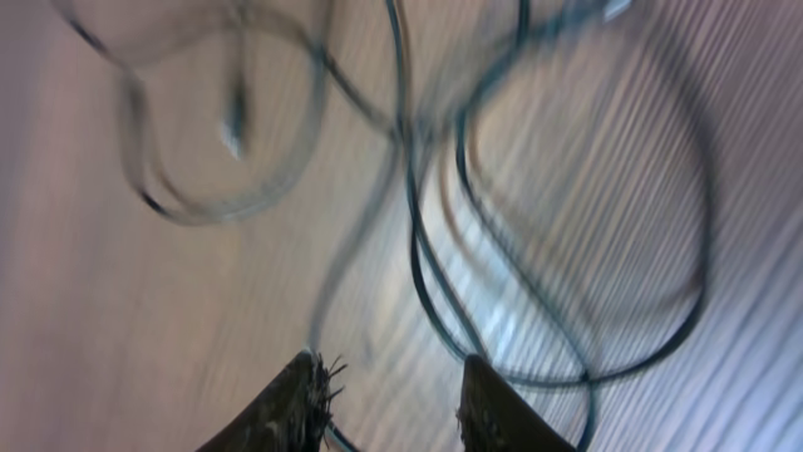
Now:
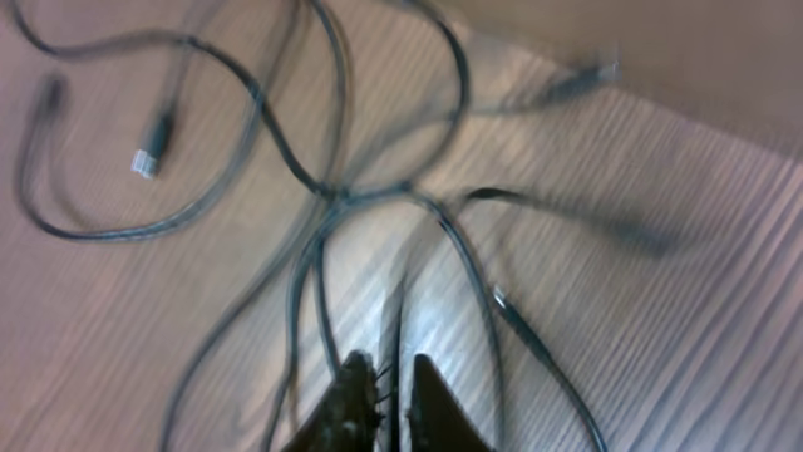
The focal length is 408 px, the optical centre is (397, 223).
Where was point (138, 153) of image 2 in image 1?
[222, 135]
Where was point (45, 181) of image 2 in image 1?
[151, 176]
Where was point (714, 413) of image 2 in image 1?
out of view
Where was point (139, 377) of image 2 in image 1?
[276, 325]
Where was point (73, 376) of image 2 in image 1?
[222, 332]
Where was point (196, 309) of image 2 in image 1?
[309, 262]
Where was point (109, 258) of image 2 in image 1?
[223, 232]
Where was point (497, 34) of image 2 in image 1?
out of view
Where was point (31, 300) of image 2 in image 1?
[171, 278]
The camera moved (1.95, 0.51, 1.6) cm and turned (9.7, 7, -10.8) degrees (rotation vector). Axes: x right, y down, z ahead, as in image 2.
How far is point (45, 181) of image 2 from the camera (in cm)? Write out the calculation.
Same point in image 1: (151, 176)
Lens distortion: small
Without the rotation = (151, 176) rotated by (-9.7, -7, 10.8) degrees = (90, 191)
Shift in x = 90 - 45 = 45 px
Pixels from centre = 90 - 397 = -307 px
Depth = (focal length × move right - pixels from centre × move ahead) / shift = (408 × 1.95 - (-307) × 1.6) / 45 = (795.6 - (-491.2)) / 45 = 1286.8 / 45 = 28.6 cm
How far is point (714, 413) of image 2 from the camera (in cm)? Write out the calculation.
Same point in image 1: out of view, so can't triangulate
Estimated depth ≈ 17.1 cm
